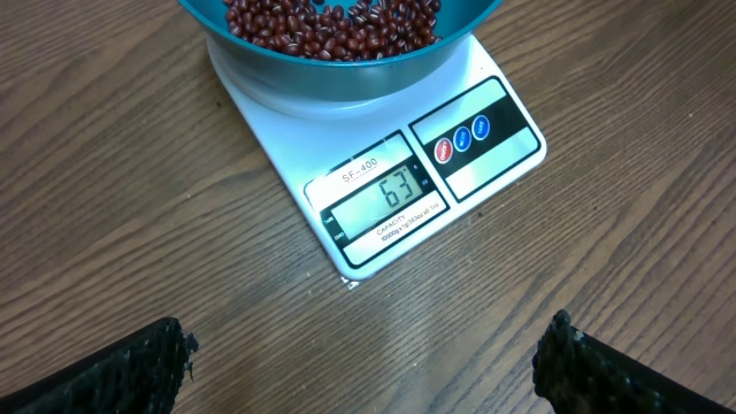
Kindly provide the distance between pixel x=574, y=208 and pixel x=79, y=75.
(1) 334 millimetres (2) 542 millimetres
1

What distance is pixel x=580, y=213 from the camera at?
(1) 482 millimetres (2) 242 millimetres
2

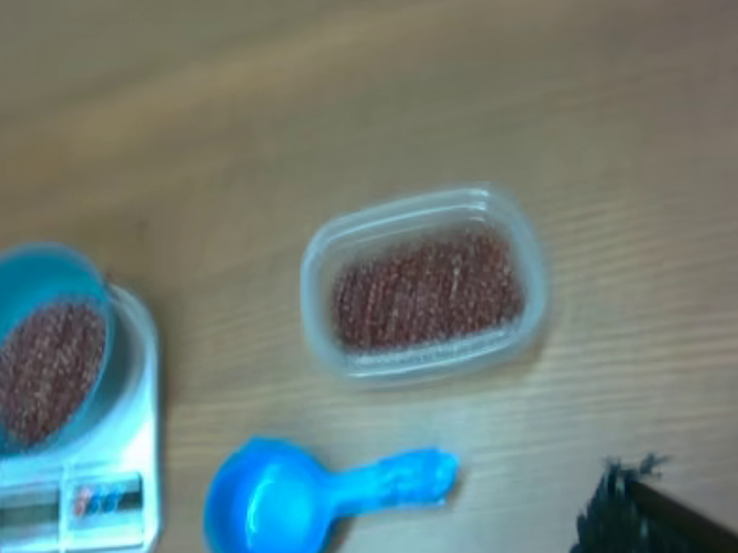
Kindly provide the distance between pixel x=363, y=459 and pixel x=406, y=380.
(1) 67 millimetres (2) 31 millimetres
1

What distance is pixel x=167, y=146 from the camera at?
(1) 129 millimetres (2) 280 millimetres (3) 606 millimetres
3

